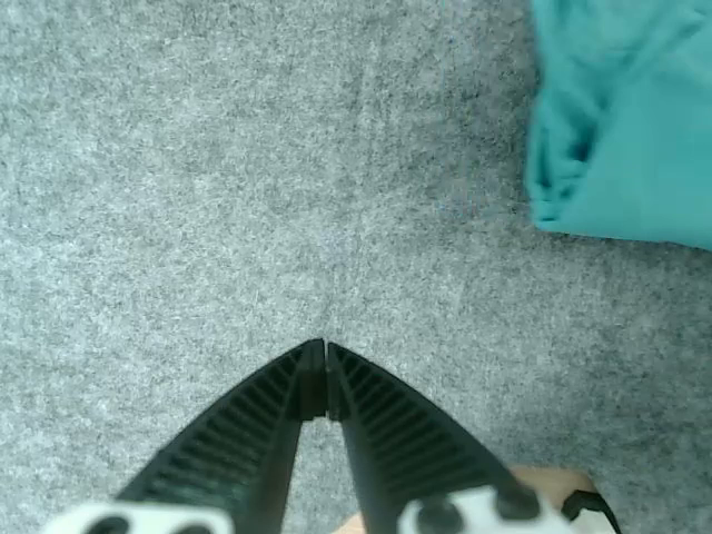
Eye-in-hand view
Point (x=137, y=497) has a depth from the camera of 79 mm.
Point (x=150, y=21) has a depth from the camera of 195 mm.
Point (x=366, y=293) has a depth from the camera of 212 mm.
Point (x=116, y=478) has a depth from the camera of 245 mm.
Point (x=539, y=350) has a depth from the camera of 211 mm.
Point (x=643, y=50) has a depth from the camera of 163 mm.
